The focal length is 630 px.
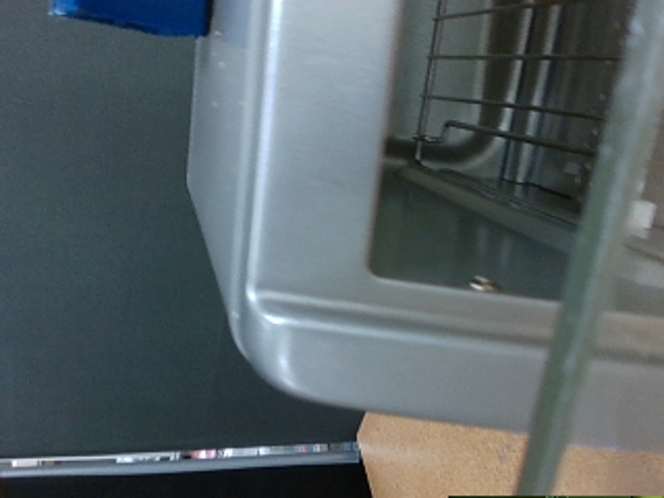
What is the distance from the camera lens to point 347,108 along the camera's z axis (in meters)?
0.118

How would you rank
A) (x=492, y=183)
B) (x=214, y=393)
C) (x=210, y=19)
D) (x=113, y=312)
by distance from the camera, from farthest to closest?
(x=214, y=393) > (x=113, y=312) > (x=492, y=183) > (x=210, y=19)

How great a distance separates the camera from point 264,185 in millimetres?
122

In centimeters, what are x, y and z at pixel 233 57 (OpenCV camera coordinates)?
(-2.6, -4.5, 14.9)

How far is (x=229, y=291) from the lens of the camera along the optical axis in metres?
0.142

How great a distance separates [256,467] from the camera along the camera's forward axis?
716mm

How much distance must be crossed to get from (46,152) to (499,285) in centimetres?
44.5

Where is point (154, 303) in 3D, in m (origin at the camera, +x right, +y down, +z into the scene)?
(-0.173, 0.052, 0.586)

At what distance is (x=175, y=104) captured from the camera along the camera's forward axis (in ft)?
1.612

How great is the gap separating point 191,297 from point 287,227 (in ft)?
1.608

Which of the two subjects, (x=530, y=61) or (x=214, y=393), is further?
(x=214, y=393)

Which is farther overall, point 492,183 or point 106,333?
point 106,333

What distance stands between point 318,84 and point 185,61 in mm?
391

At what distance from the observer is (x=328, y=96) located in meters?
0.117

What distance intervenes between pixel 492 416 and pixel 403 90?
0.239m

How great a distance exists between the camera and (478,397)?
12.4 centimetres

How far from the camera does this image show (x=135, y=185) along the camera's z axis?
0.519 meters

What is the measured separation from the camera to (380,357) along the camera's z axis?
12.1 centimetres

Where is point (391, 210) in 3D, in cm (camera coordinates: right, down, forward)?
(1.6, -1.2, 20.8)

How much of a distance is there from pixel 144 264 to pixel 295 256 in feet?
1.536

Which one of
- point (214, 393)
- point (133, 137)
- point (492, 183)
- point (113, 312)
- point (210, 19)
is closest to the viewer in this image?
point (210, 19)

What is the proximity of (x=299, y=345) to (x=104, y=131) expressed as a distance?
422 mm

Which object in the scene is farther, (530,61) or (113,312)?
(113,312)
